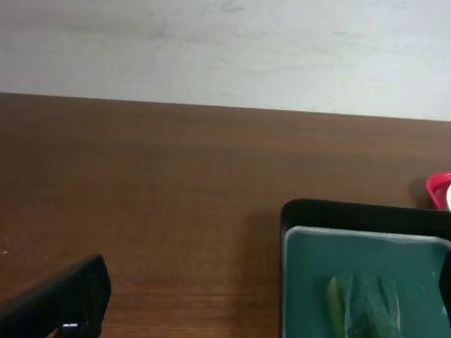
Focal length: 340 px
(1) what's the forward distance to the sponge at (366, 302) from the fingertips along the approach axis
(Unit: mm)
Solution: About 121 mm.
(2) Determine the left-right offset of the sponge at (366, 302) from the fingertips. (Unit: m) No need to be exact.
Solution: Maybe 0.07 m right.
